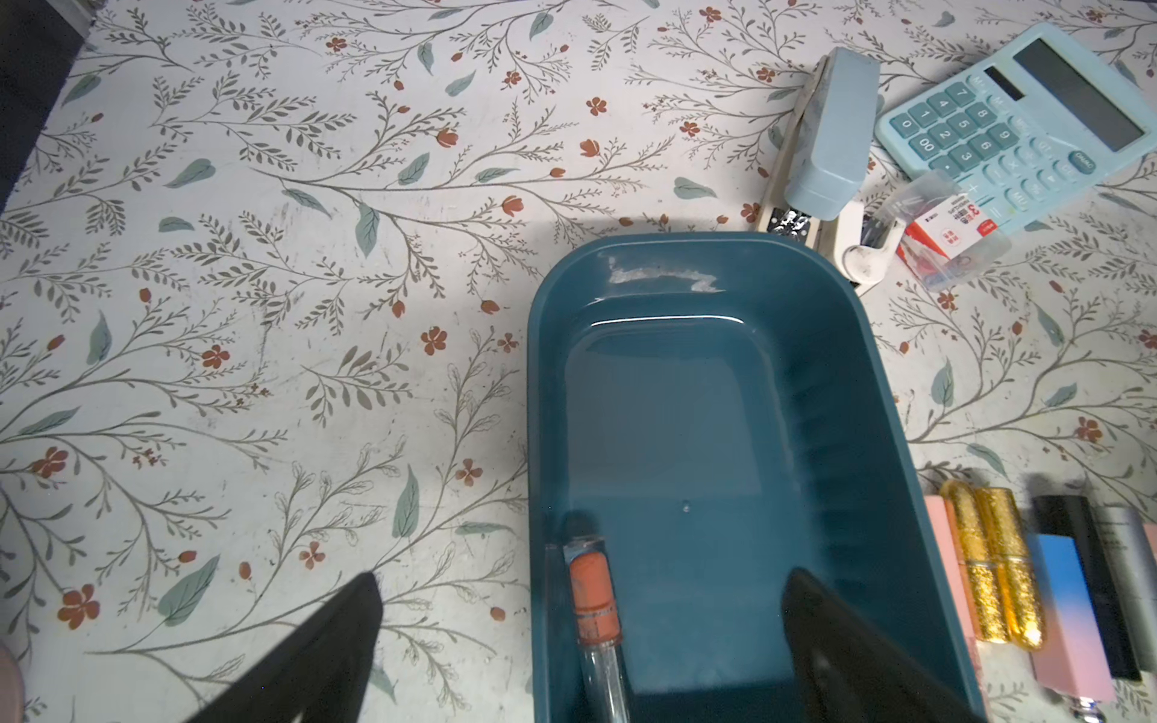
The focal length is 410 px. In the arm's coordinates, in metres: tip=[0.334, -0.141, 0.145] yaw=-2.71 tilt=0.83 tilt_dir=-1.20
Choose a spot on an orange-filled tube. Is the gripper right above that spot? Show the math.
Orange-filled tube: pixel (594, 602)
Where the gripper would land: (563, 557)
Gap right in the image ≈ 0.015 m
Gap up in the image ≈ -0.018 m
Image right, in the arm's axes = (cos(yaw), sin(yaw)) = (cos(-2.71), sin(-2.71)) = (-0.908, -0.418)
Image up, in the arm's axes = (-sin(yaw), cos(yaw)) = (0.418, -0.908)
Move = gap right * image right + gap up * image up = 0.015 * (-0.908, -0.418) + (-0.018) * (0.418, -0.908) = (-0.021, 0.010) m
New position = tip + move = (0.334, -0.141) + (-0.021, 0.010) = (0.313, -0.131) m
Length of the move = sqrt((-0.021)^2 + 0.010^2) = 0.023 m
Lined up (within 0.02 m)? 0.023 >= 0.02, so no
